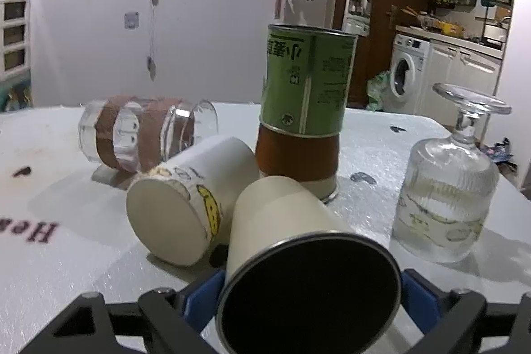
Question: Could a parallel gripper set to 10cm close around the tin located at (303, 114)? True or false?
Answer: True.

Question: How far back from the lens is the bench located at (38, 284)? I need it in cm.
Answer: It's roughly 16.2cm from the lens.

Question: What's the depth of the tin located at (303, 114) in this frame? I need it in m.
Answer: 0.249m, roughly.

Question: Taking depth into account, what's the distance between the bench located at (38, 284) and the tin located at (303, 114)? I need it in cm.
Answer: Estimated: 23.3cm.

